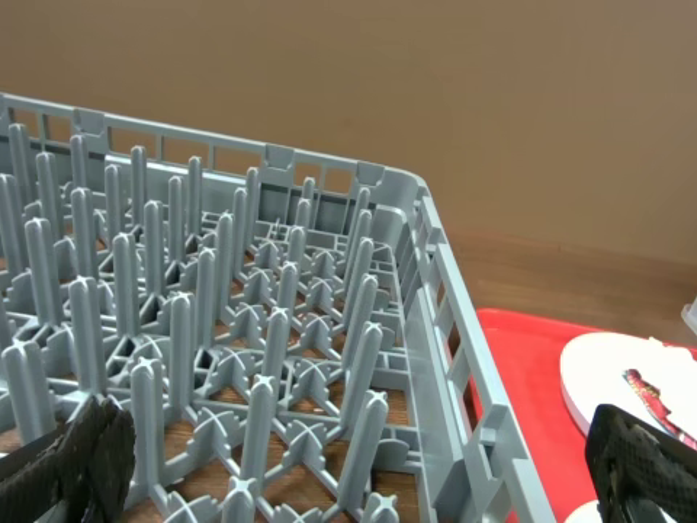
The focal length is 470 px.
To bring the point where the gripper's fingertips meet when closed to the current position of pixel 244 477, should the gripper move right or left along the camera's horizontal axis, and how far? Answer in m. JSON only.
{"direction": "left", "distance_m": 0.053}

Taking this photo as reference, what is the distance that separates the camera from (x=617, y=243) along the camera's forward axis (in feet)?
2.195

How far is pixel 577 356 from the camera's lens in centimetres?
40.2

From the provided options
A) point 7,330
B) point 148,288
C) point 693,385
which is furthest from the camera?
point 693,385

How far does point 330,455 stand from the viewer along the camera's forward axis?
0.288 metres

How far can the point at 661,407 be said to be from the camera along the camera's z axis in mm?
370

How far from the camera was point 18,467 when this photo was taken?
0.068 metres

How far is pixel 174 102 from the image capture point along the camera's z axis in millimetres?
561

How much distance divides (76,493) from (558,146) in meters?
0.632

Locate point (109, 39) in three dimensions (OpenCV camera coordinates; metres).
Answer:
(-0.266, -0.247, 0.527)

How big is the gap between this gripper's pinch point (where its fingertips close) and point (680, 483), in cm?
5.5

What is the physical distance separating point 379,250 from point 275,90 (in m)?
0.230

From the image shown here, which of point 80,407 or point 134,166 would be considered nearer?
point 80,407

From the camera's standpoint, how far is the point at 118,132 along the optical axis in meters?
0.506

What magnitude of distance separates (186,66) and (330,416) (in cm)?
43.5

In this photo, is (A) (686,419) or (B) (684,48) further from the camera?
(B) (684,48)

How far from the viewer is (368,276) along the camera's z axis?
302 millimetres

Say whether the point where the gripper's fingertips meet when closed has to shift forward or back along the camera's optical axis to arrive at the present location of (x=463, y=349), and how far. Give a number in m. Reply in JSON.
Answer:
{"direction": "forward", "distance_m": 0.166}

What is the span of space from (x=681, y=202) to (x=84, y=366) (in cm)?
73.1

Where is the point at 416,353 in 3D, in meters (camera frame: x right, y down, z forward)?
(0.049, 0.067, 0.342)

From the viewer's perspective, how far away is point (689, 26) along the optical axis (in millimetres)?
528

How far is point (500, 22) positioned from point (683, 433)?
443mm

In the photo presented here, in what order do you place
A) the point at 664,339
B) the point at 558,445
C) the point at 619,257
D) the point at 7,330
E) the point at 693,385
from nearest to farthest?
1. the point at 7,330
2. the point at 558,445
3. the point at 693,385
4. the point at 664,339
5. the point at 619,257

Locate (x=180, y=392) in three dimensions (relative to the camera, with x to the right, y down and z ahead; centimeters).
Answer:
(-9.8, 7.7, 27.8)

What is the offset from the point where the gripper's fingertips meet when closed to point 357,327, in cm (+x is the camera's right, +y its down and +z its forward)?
(0.5, 1.1, 22.3)

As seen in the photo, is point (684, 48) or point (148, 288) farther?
point (684, 48)

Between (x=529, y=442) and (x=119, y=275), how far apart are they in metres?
0.298
